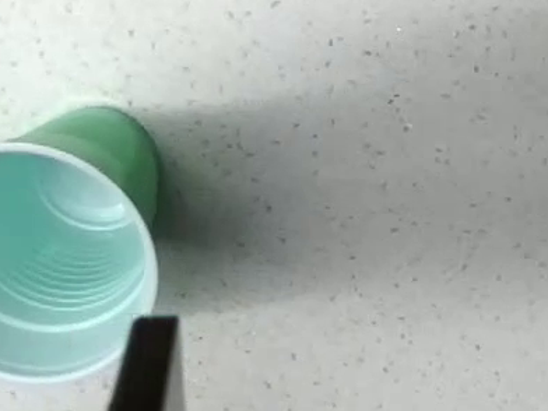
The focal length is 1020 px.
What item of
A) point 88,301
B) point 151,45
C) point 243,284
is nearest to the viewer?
point 88,301

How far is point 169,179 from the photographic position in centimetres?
46.7

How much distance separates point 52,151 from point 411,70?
17.4 cm

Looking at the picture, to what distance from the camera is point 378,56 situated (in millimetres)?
443

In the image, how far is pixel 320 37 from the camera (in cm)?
44.1

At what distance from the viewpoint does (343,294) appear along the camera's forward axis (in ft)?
1.581

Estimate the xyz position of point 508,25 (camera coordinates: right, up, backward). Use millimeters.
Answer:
(99, 76, -435)

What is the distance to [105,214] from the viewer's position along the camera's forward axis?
1.472ft

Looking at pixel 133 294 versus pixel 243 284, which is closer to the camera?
pixel 133 294

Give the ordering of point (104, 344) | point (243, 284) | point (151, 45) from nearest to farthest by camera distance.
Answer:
point (104, 344)
point (151, 45)
point (243, 284)

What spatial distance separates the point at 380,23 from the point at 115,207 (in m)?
0.140

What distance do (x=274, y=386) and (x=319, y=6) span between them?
0.611 ft

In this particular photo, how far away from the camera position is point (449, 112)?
1.474 feet

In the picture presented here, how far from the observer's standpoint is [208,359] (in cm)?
49.7

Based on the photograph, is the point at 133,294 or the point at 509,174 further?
the point at 509,174

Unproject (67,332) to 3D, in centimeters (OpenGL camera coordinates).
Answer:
(-8.0, -4.9, -39.2)

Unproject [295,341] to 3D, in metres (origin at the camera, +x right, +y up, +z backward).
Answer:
(0.010, -0.066, -0.491)

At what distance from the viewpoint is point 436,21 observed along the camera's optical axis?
0.437m

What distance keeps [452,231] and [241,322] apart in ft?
0.358

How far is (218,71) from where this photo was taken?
1.473ft

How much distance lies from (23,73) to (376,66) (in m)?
0.156

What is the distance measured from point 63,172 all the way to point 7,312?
7.2 centimetres
